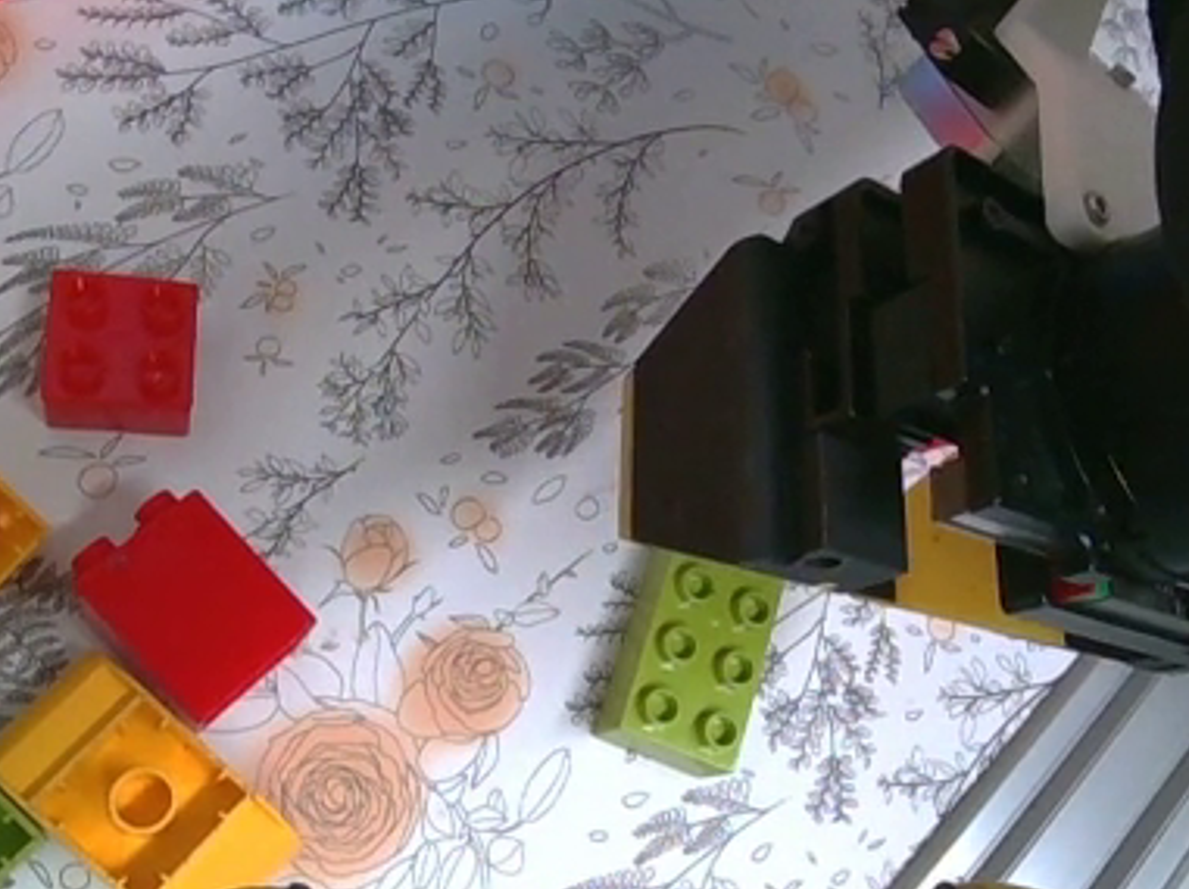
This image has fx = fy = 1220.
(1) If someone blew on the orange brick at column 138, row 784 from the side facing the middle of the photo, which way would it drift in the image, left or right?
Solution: Left
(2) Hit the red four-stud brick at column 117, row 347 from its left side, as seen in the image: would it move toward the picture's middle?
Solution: Yes
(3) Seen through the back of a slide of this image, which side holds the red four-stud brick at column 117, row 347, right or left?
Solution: Right
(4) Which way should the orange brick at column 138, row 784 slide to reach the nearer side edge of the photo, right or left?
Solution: Left
